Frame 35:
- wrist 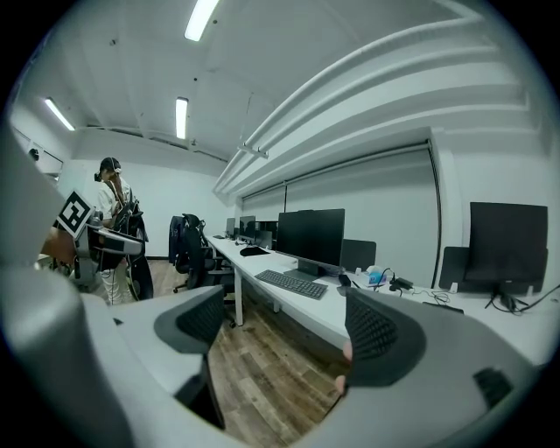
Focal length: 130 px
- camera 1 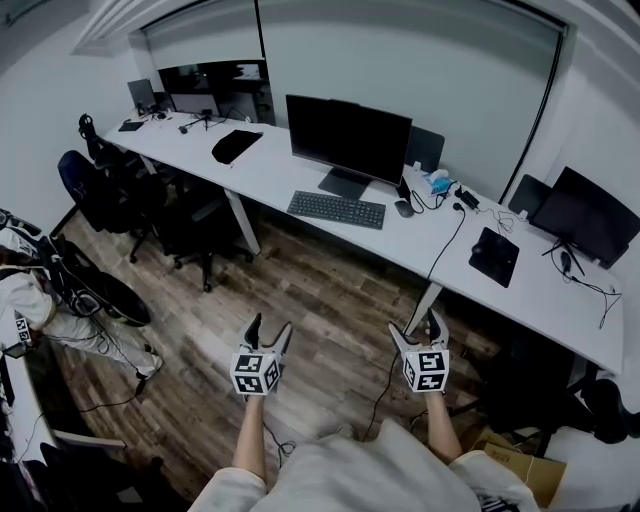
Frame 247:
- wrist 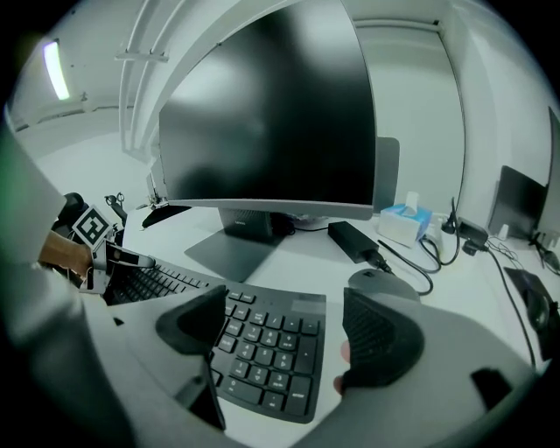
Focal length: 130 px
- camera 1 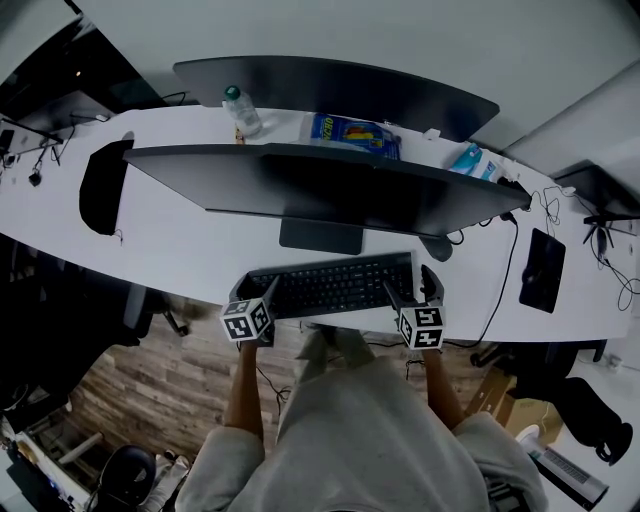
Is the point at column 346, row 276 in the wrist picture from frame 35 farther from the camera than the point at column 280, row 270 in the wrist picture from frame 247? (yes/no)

yes

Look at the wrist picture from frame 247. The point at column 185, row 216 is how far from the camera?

0.6 metres

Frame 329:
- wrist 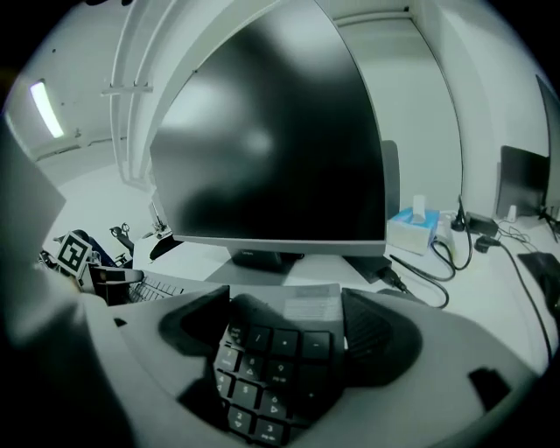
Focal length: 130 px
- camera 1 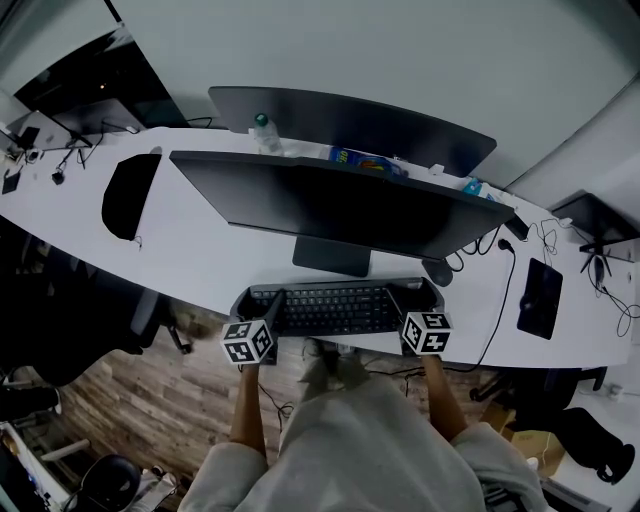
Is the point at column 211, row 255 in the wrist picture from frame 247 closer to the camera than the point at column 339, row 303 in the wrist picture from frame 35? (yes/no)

yes

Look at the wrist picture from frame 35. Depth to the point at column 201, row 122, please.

2.4 metres

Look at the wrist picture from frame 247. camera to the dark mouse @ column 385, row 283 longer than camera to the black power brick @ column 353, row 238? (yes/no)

no

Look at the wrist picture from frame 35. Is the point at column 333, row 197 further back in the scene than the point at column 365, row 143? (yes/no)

yes

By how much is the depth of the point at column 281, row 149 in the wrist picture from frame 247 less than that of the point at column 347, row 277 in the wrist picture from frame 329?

0.1 metres

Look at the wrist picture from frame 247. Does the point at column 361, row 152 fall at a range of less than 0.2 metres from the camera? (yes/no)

yes

